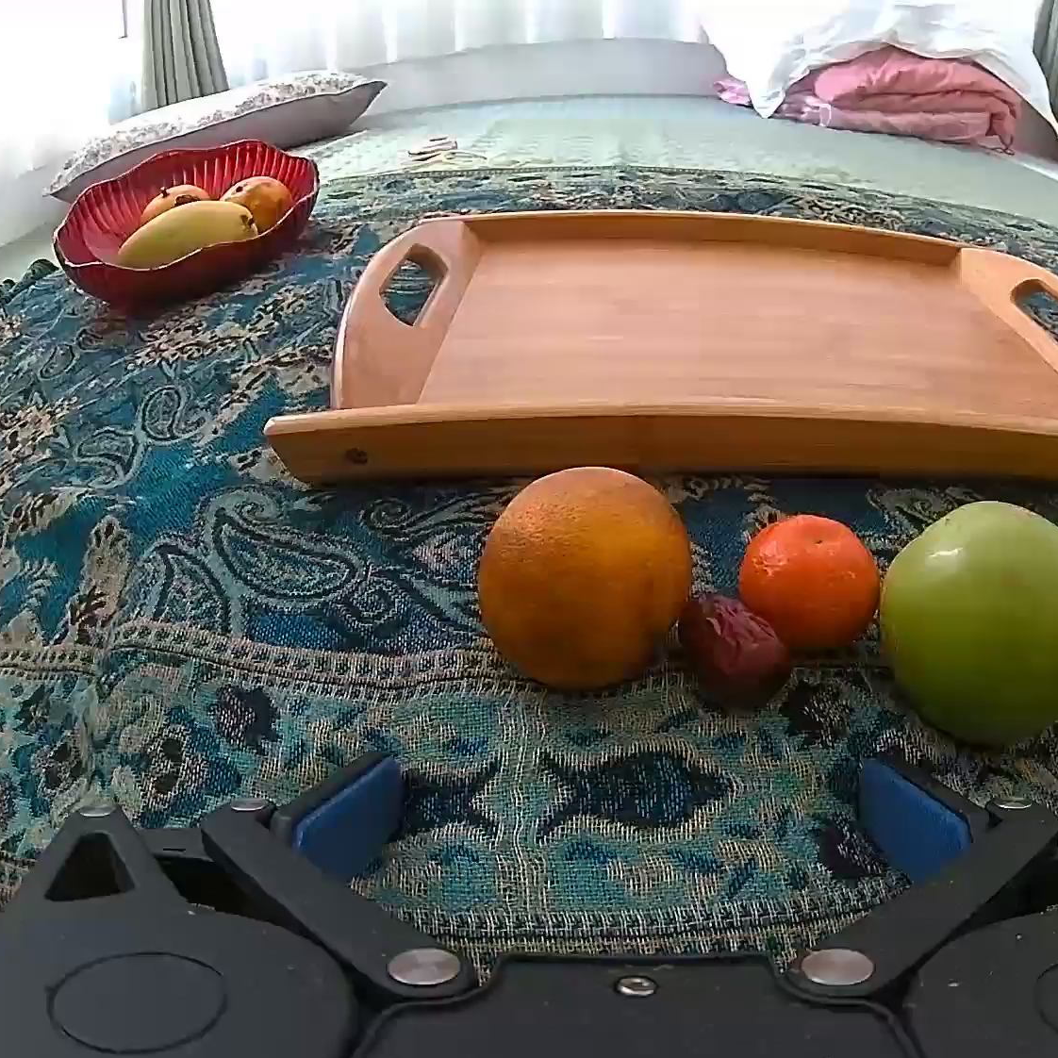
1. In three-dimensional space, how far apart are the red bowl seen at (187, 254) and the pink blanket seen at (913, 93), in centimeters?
131.4 cm
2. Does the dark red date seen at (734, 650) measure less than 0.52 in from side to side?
no
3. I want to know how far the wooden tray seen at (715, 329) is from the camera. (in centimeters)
29.9 cm
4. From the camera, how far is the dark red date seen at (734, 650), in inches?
6.1 in
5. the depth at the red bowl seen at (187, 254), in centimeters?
36.4 cm
